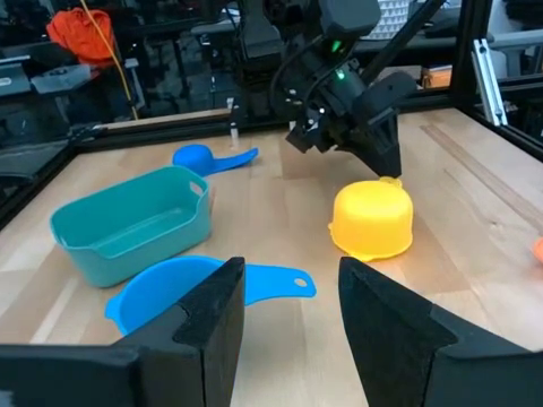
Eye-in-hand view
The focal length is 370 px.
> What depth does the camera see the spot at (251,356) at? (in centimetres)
~27.3 cm
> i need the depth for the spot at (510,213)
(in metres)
~0.391 m
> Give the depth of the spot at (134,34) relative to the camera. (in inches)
~121.3 in
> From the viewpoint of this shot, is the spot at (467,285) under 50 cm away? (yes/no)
yes
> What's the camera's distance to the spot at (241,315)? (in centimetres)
~9.2 cm
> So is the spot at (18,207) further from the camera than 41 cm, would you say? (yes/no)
yes
